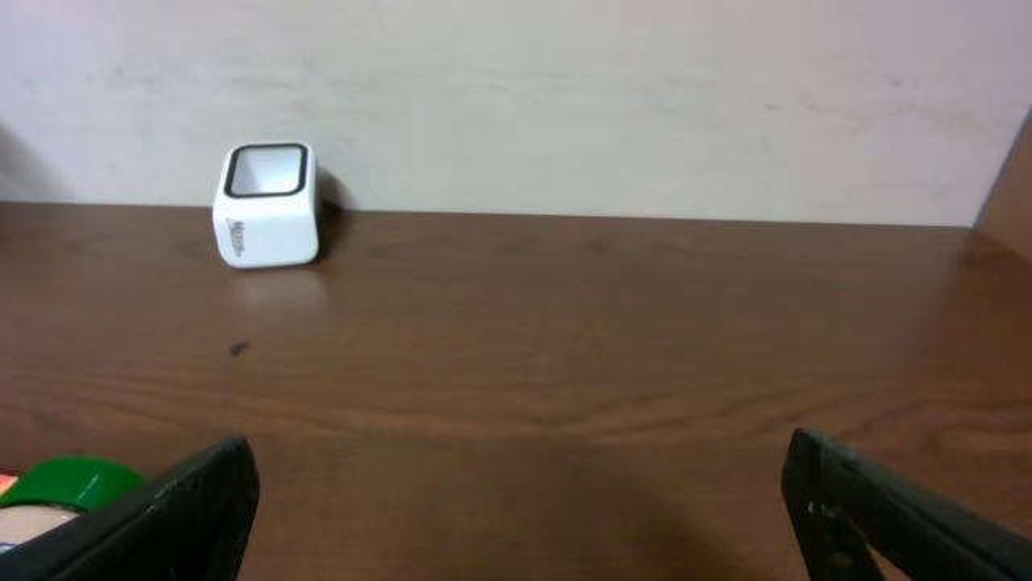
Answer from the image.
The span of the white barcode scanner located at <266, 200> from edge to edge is 89 mm.
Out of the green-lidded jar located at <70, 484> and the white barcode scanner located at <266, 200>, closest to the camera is the green-lidded jar.
